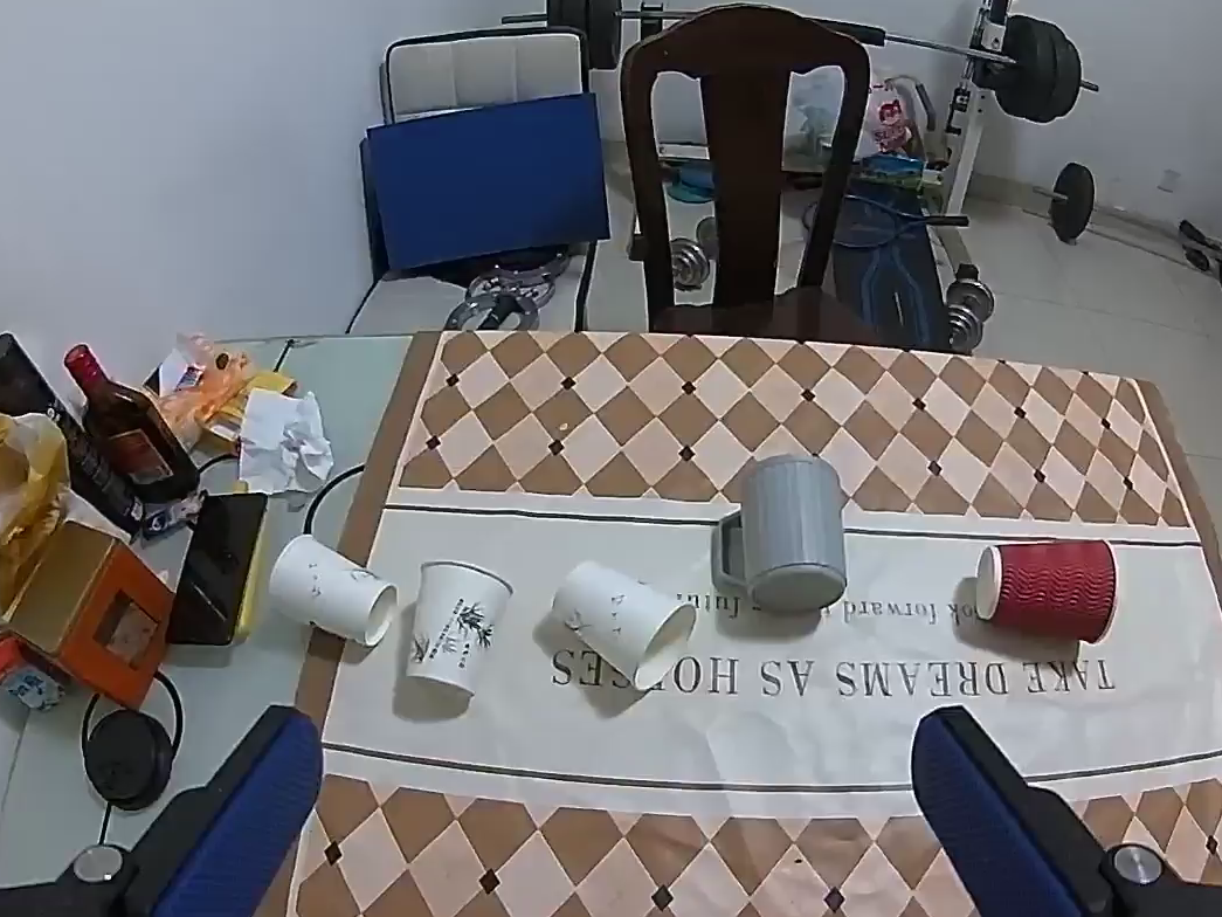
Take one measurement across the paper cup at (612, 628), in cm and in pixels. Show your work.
True size ~ 5.9 cm
Opposite edges: (596, 654), (641, 584)
Apparent size = sqrt((641 - 596)**2 + (654 - 584)**2) = 83 px
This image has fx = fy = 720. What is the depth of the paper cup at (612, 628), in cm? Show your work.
Depth = focal length * true size / apparent size = 720 * 5.9 / 83 = 51.2 cm
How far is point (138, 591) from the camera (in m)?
0.505
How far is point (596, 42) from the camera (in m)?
1.641
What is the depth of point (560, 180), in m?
1.253
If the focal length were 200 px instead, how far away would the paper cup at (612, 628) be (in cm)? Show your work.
Depth = focal length * true size / apparent size = 200 * 5.9 / 83 = 14.2 cm
